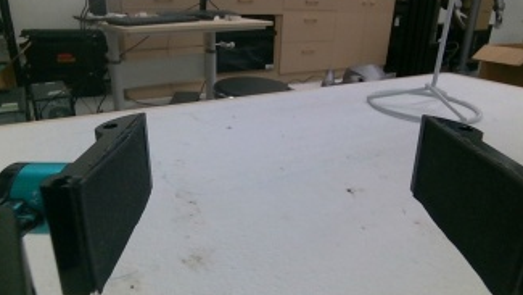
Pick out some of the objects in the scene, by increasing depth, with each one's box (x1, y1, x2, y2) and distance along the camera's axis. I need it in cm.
black stool: [214, 76, 291, 98], 140.6 cm
black computer keyboard: [105, 15, 198, 26], 146.7 cm
white desk: [101, 18, 272, 110], 174.1 cm
wooden drawer cabinet: [280, 42, 332, 74], 272.9 cm

